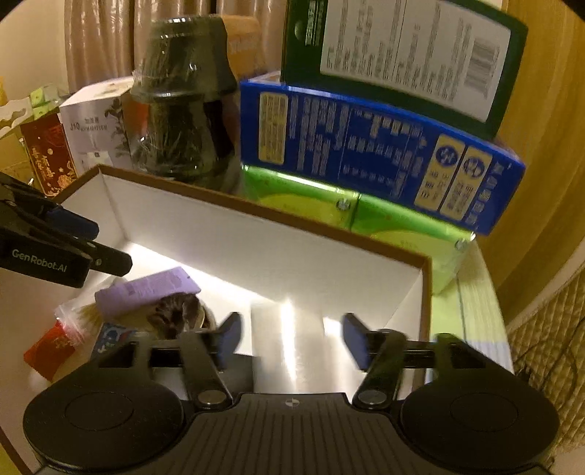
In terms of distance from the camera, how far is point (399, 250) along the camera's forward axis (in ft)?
0.592

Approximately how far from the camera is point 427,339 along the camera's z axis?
131 millimetres

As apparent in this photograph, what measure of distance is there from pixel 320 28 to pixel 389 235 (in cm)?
20.8

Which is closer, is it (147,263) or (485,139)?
(485,139)

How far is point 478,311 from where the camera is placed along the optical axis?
28.2 cm

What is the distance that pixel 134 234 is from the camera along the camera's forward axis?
0.968ft

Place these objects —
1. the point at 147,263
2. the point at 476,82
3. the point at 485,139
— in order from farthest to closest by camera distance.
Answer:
the point at 147,263, the point at 485,139, the point at 476,82

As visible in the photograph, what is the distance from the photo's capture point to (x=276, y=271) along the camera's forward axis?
0.787ft

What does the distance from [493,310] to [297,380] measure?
0.275m

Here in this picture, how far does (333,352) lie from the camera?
0.241 m

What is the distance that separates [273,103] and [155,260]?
0.219m

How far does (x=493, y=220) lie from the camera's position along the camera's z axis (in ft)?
0.706

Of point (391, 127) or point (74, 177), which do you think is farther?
point (74, 177)

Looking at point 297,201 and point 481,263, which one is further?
point 481,263

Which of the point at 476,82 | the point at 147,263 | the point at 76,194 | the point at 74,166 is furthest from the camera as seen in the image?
the point at 74,166

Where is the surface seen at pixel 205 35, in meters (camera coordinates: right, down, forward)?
(-0.079, -0.200, 0.184)

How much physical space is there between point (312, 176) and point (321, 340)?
16.0cm

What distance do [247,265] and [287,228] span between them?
6.7 centimetres

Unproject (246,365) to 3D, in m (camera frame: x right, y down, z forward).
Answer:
(-0.032, 0.083, 0.185)

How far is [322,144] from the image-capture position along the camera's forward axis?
236mm

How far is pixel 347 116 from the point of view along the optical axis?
0.686 feet

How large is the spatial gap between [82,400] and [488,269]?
74.1cm

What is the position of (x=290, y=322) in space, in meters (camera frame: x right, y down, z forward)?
(-0.001, 0.069, 0.260)
